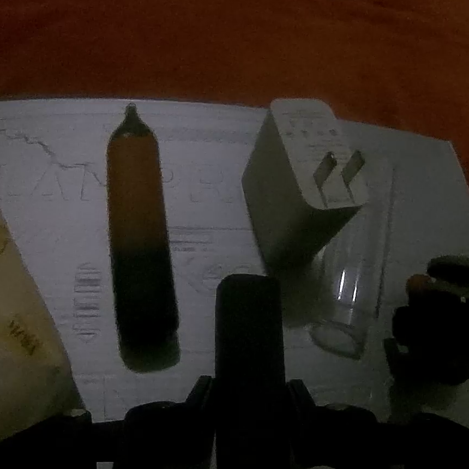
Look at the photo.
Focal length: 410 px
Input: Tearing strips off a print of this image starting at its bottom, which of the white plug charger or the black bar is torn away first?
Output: the black bar
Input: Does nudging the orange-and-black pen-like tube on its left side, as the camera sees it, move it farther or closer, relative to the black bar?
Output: closer
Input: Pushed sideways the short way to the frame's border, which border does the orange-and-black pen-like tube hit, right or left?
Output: left
